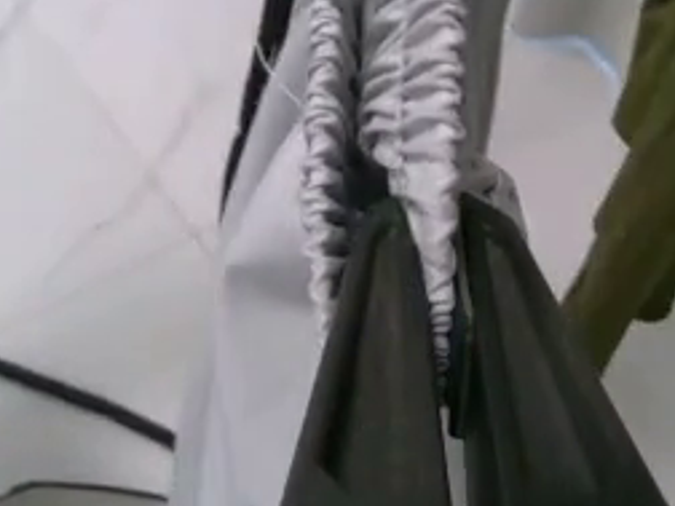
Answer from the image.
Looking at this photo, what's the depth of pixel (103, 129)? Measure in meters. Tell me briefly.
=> Estimated at 1.43 m.
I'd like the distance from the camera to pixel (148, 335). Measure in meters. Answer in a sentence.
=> That's 1.21 m.
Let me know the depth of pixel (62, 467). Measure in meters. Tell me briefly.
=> Close to 1.08 m.
